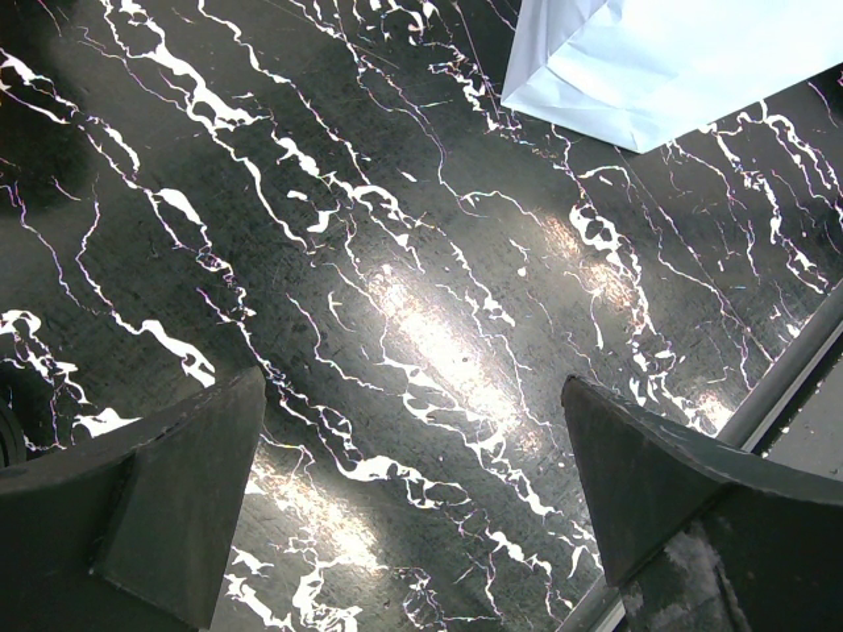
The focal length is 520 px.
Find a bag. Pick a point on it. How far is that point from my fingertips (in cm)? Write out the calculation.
Where the fingertips would meet: pixel (416, 387), depth: about 14.9 cm
Bag: pixel (630, 73), depth: about 26.8 cm
Forward = object depth - fingertip depth = 26.8 - 14.9 = 11.9 cm
Right of the fingertips: about 11.1 cm
Down from the fingertips: about -15.0 cm
Total distance = sqrt(forward^2 + right^2 + down^2) = sqrt(11.9^2 + 11.1^2 + (-15.0)^2) = 22.1 cm
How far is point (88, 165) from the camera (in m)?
0.27
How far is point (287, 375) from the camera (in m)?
0.30
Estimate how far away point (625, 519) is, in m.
0.11
